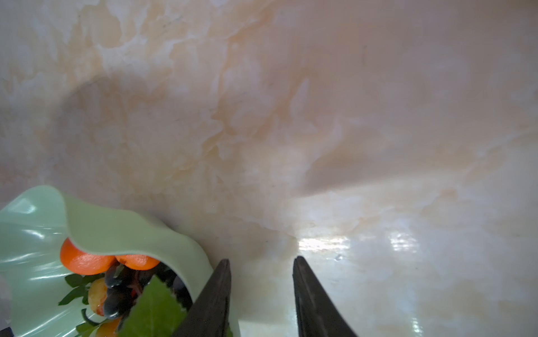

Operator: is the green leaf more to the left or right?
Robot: left
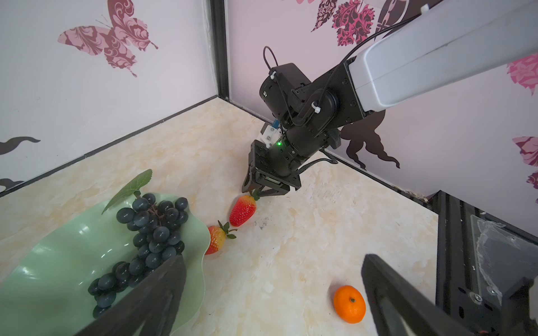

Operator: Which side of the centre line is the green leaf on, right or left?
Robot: left
